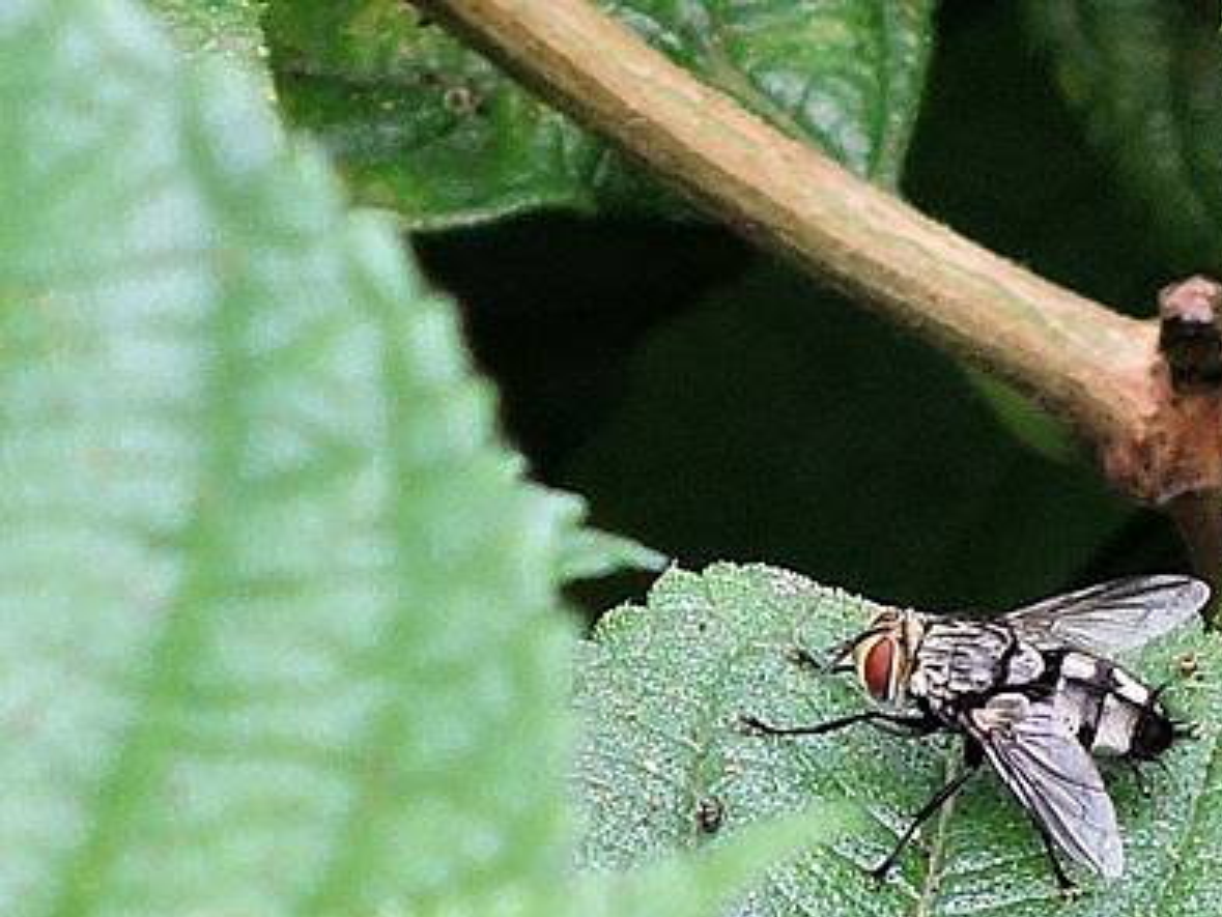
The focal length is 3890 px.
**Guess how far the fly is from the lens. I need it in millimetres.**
152 mm

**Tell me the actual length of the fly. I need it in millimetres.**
17 mm

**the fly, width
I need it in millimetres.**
11 mm

